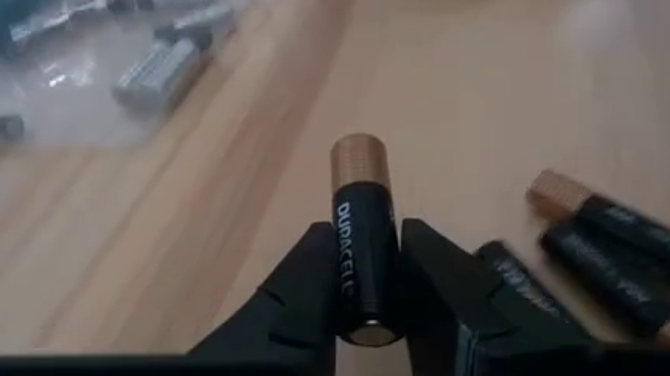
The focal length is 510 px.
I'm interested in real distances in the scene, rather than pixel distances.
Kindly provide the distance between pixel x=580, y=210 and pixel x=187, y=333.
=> 10.2 cm
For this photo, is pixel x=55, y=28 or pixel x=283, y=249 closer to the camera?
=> Pixel x=283, y=249
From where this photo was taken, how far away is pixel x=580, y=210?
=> 12.1 cm
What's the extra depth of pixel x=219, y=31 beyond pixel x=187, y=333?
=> 12.0 cm
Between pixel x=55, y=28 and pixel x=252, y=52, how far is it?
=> 16.2 cm
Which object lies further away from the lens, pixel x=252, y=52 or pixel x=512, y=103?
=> Pixel x=252, y=52
